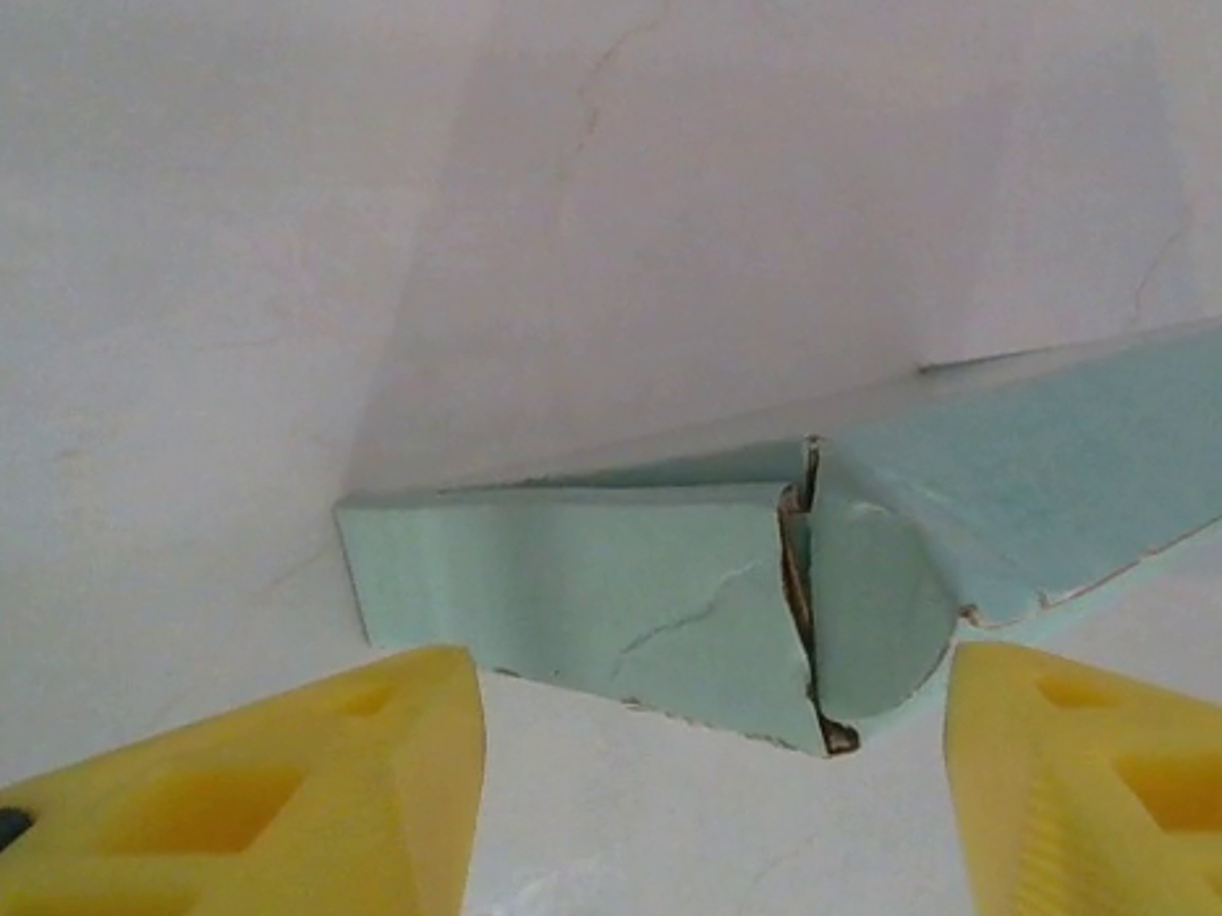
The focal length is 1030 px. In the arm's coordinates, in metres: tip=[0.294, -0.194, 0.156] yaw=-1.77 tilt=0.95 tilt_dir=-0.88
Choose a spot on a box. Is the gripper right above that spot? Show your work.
Box: pixel (618, 577)
Where the gripper would land: (233, 625)
Gap right in the picture ~ 0.019 m
Gap up in the picture ~ 0.010 m
Picture right, in the arm's axes = (cos(yaw), sin(yaw)) = (cos(-1.77), sin(-1.77)) = (-0.198, -0.980)
Picture up, in the arm's axes = (-sin(yaw), cos(yaw)) = (0.980, -0.198)
Move = gap right * picture right + gap up * picture up = 0.019 * (-0.198, -0.980) + 0.010 * (0.980, -0.198) = (0.006, -0.021) m
Goal = tip + move = (0.294, -0.194) + (0.006, -0.021) = (0.300, -0.215) m
Distance to move = sqrt(0.006**2 + (-0.021)**2) = 0.022 m
Lined up (within 0.02 m)? 0.022 >= 0.02, so no
